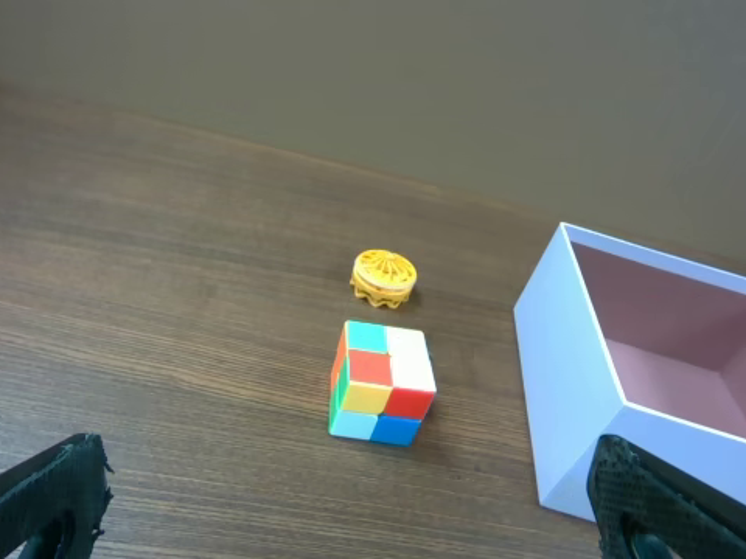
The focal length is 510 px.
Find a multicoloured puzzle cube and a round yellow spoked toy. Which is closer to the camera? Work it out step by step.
Multicoloured puzzle cube: pixel (383, 385), depth ≈ 27.1 cm
Round yellow spoked toy: pixel (383, 280), depth ≈ 39.5 cm
Compare the depths: 27.1 < 39.5
Answer: multicoloured puzzle cube
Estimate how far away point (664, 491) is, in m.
0.07
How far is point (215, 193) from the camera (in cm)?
48.9
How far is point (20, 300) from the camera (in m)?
0.33
